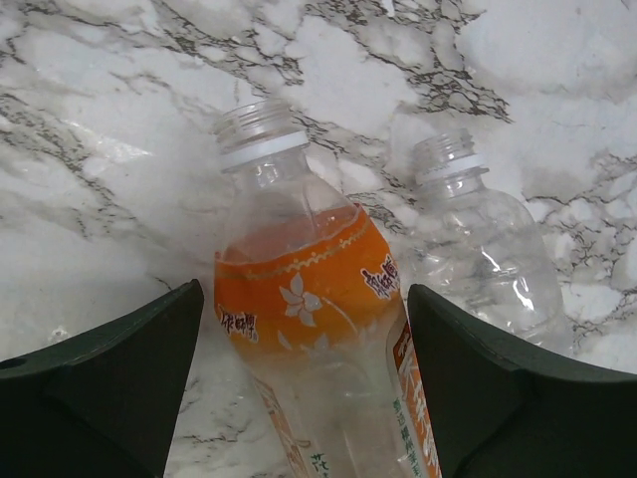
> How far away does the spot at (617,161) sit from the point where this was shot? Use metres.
approx. 0.256 metres
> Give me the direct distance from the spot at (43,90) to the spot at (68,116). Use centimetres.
approx. 1.0 centimetres
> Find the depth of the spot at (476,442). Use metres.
approx. 0.086 metres
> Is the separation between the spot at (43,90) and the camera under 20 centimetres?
yes
